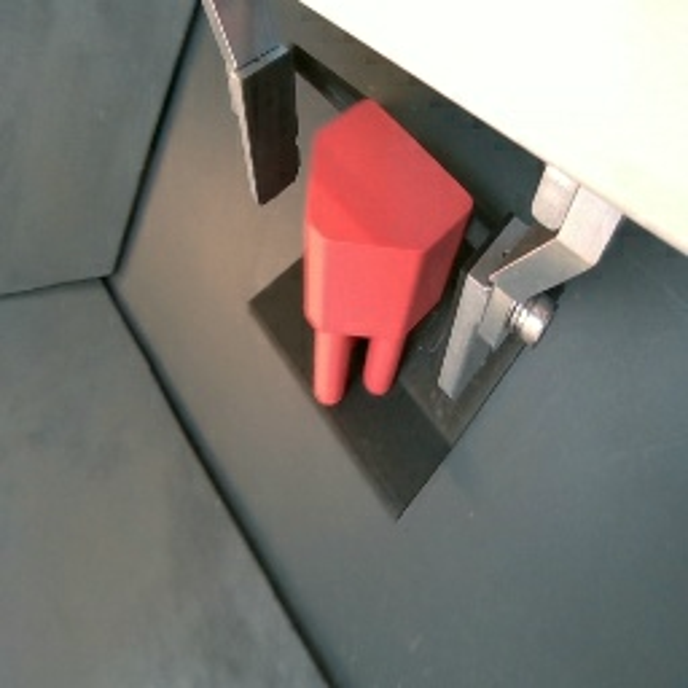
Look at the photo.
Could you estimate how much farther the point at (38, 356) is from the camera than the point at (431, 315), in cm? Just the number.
13.4
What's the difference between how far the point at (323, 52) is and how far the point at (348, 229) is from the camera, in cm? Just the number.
11.1
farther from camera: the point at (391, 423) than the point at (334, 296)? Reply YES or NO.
YES.
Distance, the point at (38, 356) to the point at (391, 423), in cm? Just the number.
30.6
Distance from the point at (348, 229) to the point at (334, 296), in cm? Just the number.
2.3
